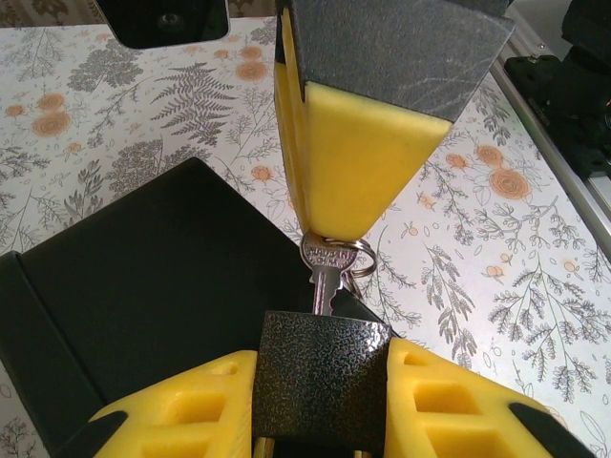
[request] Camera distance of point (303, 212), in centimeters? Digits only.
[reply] 11.1
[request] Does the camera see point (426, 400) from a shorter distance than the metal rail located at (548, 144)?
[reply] Yep
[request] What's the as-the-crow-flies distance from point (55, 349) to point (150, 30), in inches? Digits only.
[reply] 4.5
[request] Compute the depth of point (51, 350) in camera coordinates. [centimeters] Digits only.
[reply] 10.0
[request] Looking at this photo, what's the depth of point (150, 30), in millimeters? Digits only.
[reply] 139
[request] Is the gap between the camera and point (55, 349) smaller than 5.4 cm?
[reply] Nope
